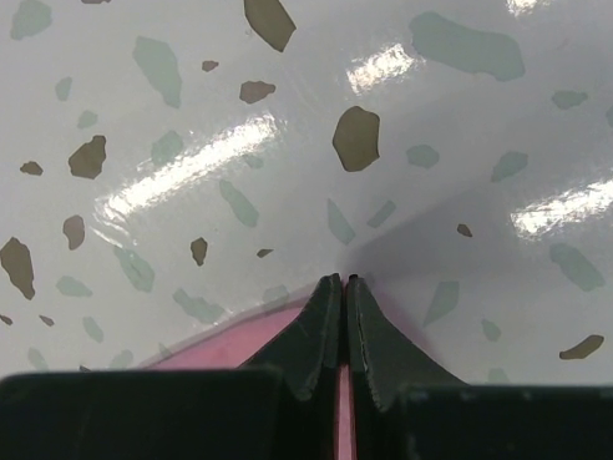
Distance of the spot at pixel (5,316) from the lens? Around 20.6 centimeters
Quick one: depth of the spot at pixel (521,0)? Around 11.9 centimeters
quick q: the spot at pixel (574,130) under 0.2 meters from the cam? Yep
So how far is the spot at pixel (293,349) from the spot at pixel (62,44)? Around 12.8 centimeters
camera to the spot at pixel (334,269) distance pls Around 16.0 centimeters
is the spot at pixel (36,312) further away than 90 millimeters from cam Yep
